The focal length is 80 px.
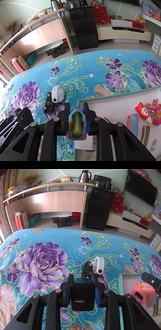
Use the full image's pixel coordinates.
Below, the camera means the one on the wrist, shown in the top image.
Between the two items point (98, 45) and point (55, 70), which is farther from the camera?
point (98, 45)

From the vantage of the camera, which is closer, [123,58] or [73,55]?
[123,58]

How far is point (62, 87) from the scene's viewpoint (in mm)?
243

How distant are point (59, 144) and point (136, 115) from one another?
0.209m

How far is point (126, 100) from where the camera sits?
0.186 meters

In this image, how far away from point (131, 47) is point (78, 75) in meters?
1.365

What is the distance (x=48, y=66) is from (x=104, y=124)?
0.363 m

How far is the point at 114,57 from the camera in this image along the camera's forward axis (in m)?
0.296

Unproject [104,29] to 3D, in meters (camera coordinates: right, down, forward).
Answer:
(0.375, -0.796, 0.947)

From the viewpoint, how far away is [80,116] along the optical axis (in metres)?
0.084

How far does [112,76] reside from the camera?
246 mm

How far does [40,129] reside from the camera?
0.058 metres

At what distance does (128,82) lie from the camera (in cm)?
22.1

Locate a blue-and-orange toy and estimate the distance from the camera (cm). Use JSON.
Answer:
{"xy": [77, 125], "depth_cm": 7.3}

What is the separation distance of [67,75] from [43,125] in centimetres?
23.4

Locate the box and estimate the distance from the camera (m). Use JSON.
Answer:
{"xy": [113, 99], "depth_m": 0.190}

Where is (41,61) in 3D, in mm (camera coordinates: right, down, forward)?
(-748, -371, 1285)

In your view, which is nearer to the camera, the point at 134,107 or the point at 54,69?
the point at 134,107

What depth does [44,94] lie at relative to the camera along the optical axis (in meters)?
0.260
